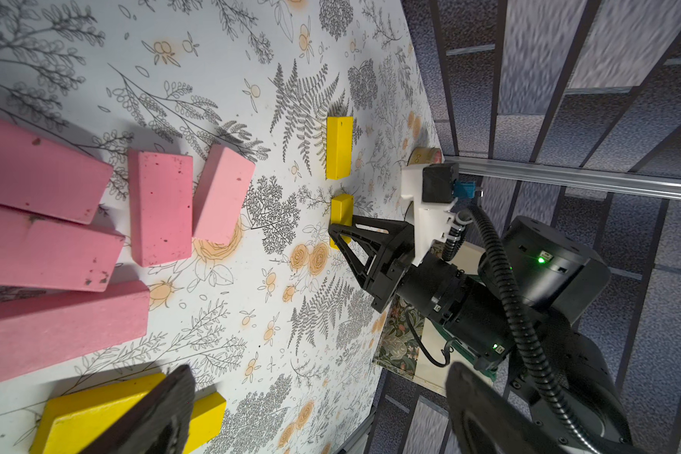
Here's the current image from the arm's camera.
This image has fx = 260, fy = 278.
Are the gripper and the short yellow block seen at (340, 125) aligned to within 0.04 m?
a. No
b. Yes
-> a
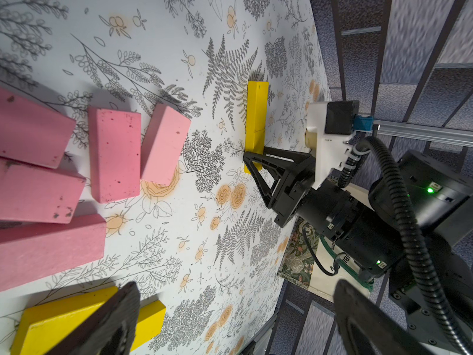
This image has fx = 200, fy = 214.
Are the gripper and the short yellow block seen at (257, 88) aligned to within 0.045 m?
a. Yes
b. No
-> b
